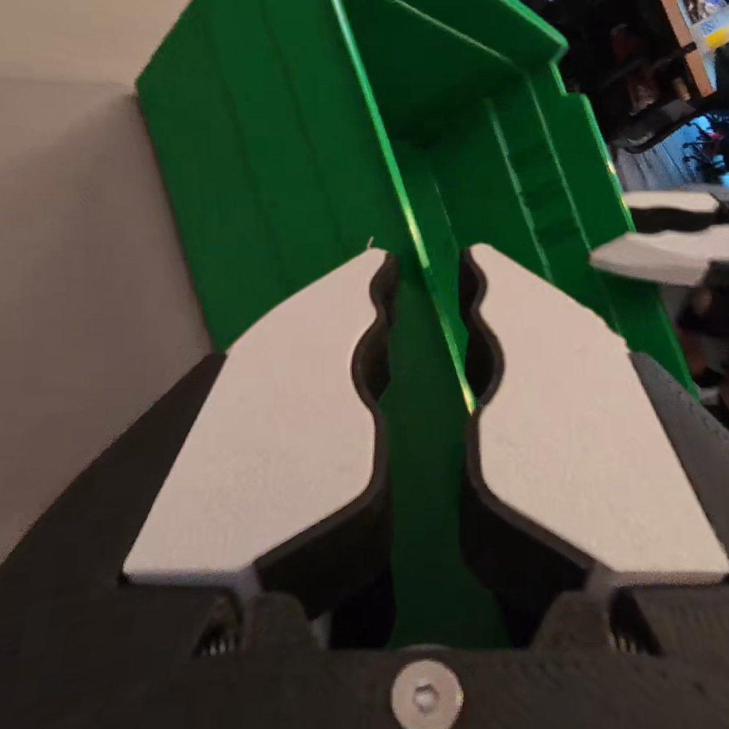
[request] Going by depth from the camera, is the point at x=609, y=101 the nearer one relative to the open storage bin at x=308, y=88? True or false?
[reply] false
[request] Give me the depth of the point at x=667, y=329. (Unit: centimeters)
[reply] 28.1 centimeters
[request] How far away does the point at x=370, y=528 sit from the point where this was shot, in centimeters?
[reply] 7.4 centimeters
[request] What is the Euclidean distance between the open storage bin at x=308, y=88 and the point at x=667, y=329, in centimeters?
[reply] 22.4 centimeters
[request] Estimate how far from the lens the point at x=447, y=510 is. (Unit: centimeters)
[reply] 15.3 centimeters
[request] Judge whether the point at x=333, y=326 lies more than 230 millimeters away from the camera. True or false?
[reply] false
